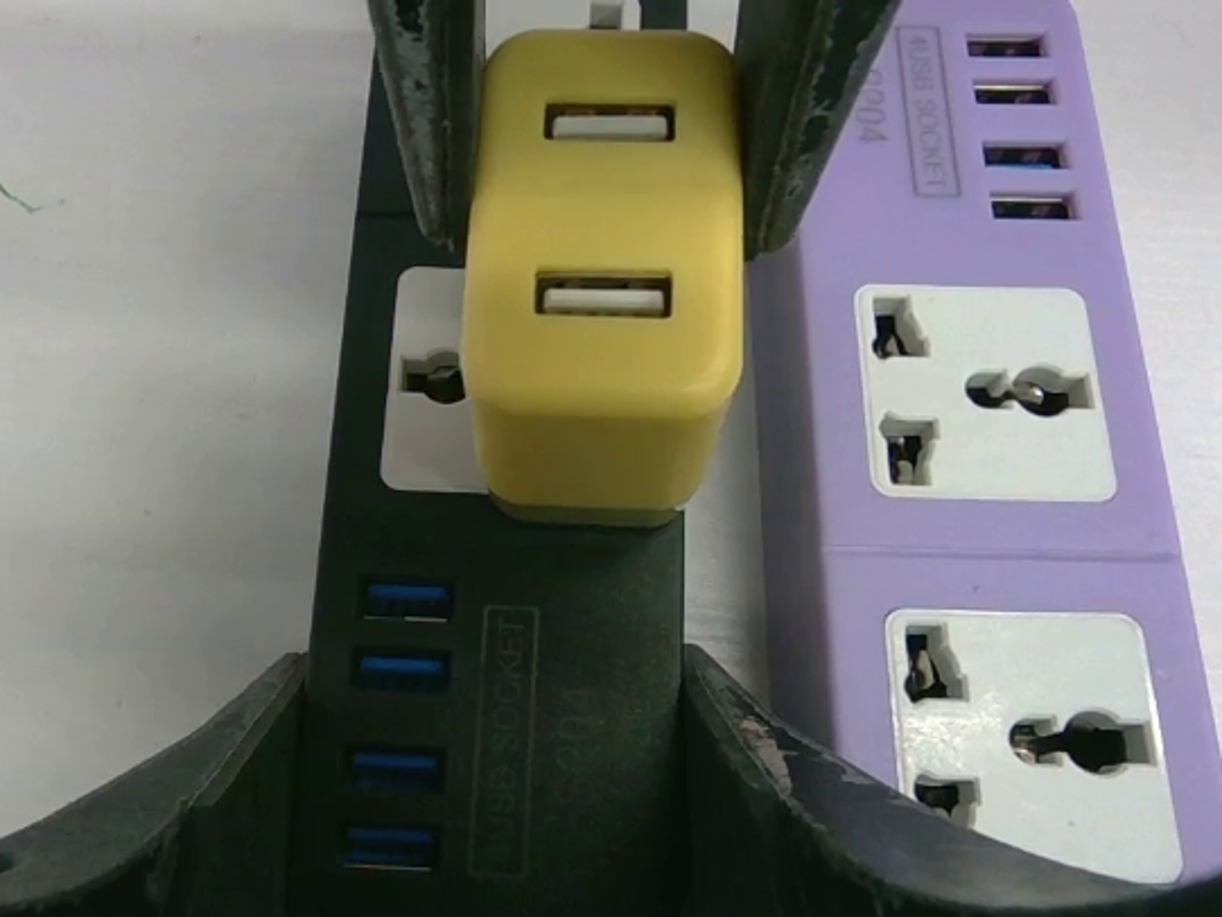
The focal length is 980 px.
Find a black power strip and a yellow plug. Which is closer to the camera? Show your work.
Black power strip: at (486, 823), depth ≈ 11.9 cm
Yellow plug: at (606, 204), depth ≈ 9.0 cm
Compare the depths: 9.0 < 11.9
Closer: yellow plug
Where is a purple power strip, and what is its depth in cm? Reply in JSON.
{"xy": [873, 554], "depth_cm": 13.1}
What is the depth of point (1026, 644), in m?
0.126
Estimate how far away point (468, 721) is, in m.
0.122
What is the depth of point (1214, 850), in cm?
11.7
